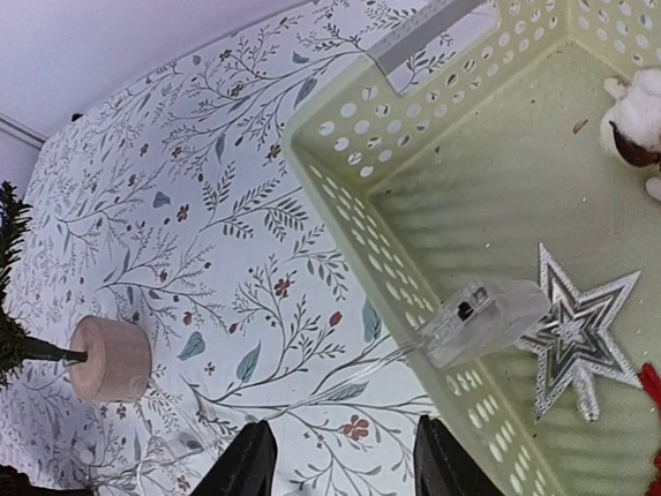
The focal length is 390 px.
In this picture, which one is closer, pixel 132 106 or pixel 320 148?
pixel 320 148

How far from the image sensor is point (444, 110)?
8.66 inches

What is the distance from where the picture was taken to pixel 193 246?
326mm

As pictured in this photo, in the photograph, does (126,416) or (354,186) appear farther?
(126,416)

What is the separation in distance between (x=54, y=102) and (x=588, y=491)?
2.978 feet

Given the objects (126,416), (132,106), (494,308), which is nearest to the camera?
(494,308)

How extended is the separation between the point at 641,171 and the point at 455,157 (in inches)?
4.62

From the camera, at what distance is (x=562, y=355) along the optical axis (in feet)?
0.566

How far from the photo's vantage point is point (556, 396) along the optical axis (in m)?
0.168

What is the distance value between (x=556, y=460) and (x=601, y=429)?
0.091 feet

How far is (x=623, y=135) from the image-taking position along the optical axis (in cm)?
15.9

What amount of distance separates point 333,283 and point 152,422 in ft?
0.681

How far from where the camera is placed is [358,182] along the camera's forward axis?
24.0 centimetres

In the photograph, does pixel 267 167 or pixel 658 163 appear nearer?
pixel 658 163

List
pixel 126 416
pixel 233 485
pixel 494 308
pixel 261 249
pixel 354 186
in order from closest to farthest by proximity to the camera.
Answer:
pixel 233 485, pixel 494 308, pixel 354 186, pixel 261 249, pixel 126 416

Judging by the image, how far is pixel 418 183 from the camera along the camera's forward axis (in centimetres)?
24.0

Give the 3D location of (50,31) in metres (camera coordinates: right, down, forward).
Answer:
(-0.421, -0.318, 0.421)

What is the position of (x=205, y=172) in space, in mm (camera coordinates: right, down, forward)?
(-115, -69, 347)

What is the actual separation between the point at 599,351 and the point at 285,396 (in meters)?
0.189

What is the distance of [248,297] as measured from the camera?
0.919ft

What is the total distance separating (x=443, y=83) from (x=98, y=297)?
0.400 meters

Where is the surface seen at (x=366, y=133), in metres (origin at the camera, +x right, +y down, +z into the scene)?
(0.020, -0.063, 0.211)

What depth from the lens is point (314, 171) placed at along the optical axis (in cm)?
19.1
